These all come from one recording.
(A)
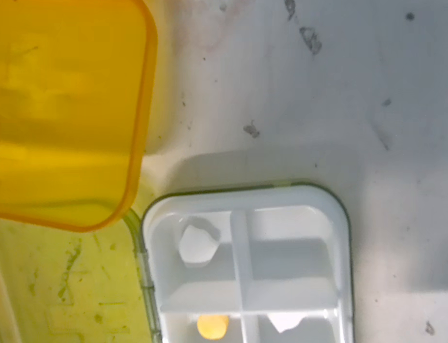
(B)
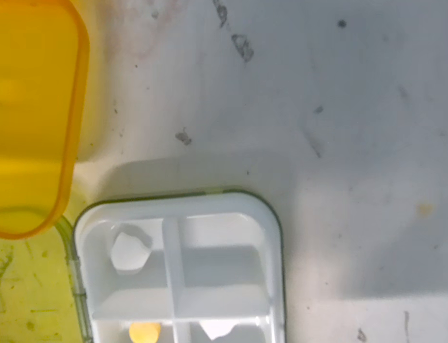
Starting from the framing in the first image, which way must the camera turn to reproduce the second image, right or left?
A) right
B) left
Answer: A)
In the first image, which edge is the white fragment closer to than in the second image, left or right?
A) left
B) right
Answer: B)
